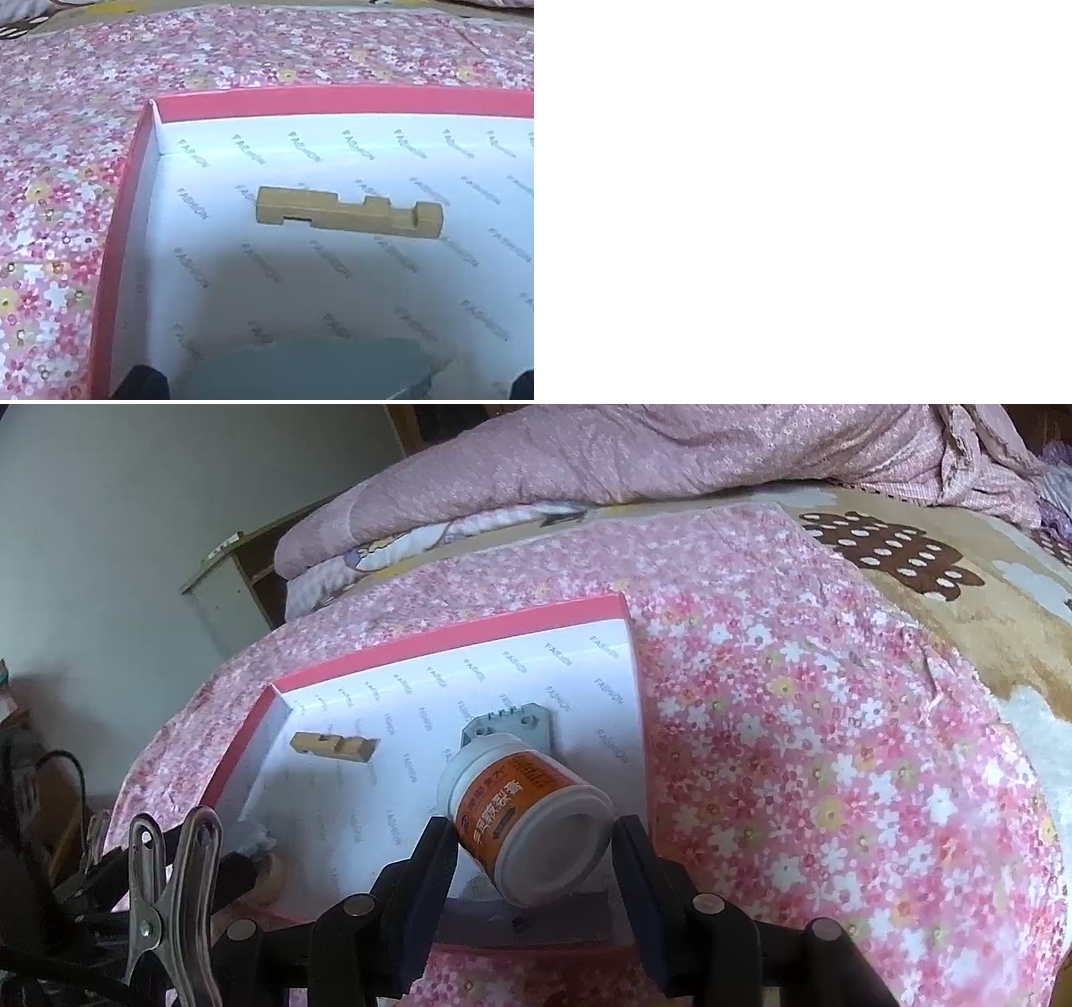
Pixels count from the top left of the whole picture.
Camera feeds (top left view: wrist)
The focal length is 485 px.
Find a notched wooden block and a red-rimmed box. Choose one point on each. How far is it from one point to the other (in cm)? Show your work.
Notched wooden block: pixel (349, 211), depth ≈ 19.5 cm
Red-rimmed box: pixel (397, 97), depth ≈ 23.3 cm
Difference across the image ≈ 6.5 cm
Depth difference = 23.3 - 19.5 = 3.8 cm
Straight-line distance = √(difference across the image² + depth difference²) = √(6.5² + 3.8²) = 7.5 cm
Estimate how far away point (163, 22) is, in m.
0.405
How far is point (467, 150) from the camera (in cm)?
25.2
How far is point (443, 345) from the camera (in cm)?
16.9
